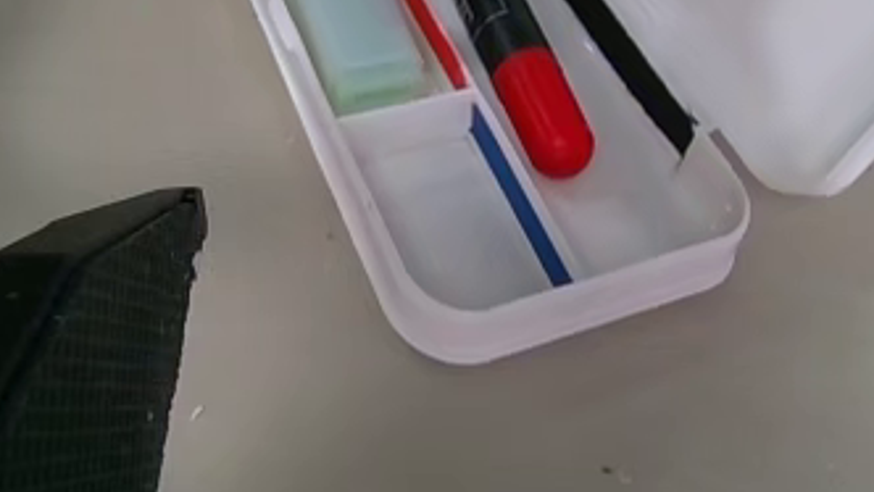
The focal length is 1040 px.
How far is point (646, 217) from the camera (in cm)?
25.7
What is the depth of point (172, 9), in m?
0.303
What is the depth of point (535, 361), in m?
0.232
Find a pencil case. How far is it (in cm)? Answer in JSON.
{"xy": [848, 30], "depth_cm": 24.1}
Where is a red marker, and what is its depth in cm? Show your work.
Pixel: (490, 14)
Edges: (466, 30), (525, 0)
Span in the image = sqrt((525 - 466)^2 + (30 - 0)^2) = 66 px
Real span: about 1.8 cm
Distance from the camera = focal length * real span / span in the image = 1040 * 1.8 / 66 = 28.4 cm
